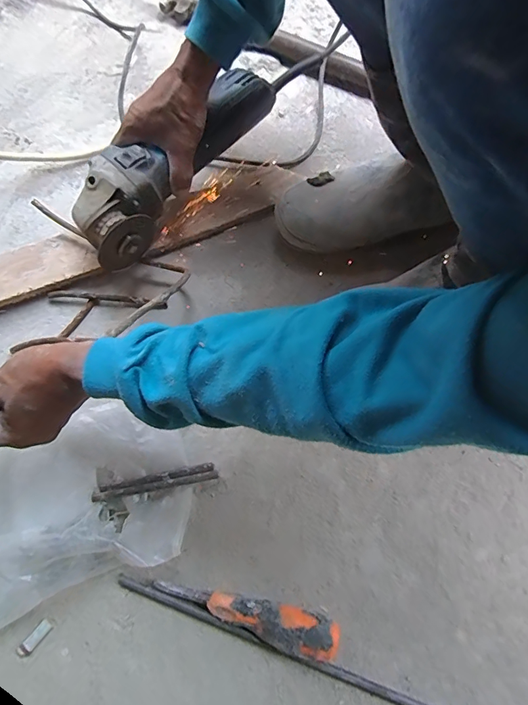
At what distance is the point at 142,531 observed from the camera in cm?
38.5

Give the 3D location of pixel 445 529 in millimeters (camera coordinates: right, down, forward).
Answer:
(177, 172, 414)

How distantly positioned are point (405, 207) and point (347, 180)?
7.7 cm

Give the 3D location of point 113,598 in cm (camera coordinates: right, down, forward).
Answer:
(-13.7, 22.4, 38.8)

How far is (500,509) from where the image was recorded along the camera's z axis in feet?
1.389

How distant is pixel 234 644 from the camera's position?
37.7 cm

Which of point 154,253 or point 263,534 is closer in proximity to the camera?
point 263,534

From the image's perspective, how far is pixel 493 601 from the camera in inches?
15.14

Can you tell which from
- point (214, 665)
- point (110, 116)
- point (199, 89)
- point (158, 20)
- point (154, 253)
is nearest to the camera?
point (214, 665)

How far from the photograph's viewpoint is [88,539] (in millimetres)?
374

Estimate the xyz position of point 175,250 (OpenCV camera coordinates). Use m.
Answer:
(-0.105, -0.122, 0.506)

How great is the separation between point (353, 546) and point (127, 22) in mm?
771

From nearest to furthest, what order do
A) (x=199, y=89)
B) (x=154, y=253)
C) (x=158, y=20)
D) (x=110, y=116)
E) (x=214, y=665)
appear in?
(x=214, y=665) < (x=199, y=89) < (x=154, y=253) < (x=110, y=116) < (x=158, y=20)

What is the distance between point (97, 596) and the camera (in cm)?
38.6

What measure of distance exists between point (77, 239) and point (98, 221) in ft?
0.264

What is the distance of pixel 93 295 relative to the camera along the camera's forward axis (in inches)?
18.78

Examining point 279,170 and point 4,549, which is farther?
point 279,170

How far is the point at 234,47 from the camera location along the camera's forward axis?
1.306 ft

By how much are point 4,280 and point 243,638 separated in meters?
0.433

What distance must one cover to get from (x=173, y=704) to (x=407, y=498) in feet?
0.905

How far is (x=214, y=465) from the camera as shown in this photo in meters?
0.428

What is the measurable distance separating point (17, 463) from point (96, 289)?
7.77 inches

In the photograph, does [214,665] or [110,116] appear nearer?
[214,665]
